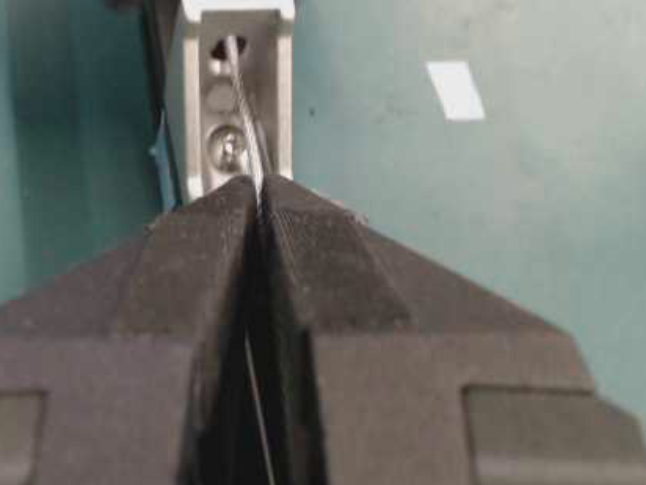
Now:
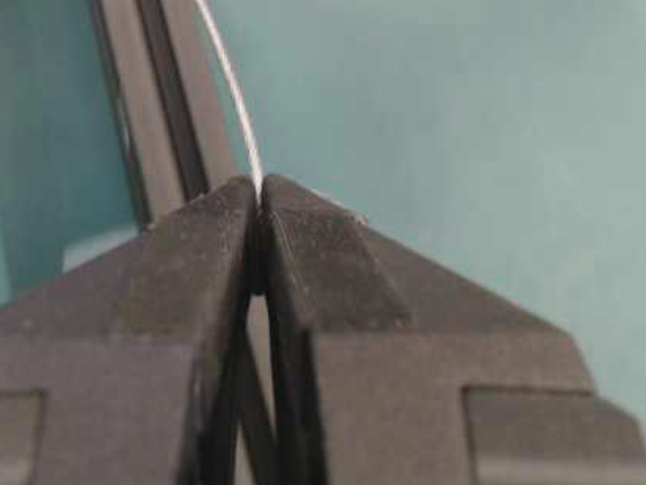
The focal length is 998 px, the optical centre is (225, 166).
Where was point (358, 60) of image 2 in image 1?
hidden
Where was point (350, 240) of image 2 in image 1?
on the gripper
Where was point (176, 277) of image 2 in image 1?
on the gripper
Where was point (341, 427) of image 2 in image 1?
on the gripper
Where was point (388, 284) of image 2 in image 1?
on the gripper
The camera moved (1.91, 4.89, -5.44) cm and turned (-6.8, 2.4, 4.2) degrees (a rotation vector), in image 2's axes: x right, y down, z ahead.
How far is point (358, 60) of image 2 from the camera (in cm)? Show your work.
Match in image 1: hidden, so can't triangulate
Depth by eye ≈ 26.0 cm
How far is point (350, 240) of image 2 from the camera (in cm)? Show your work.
Match in image 1: it moves with the camera, so can't triangulate
Depth by eye ≈ 9.8 cm
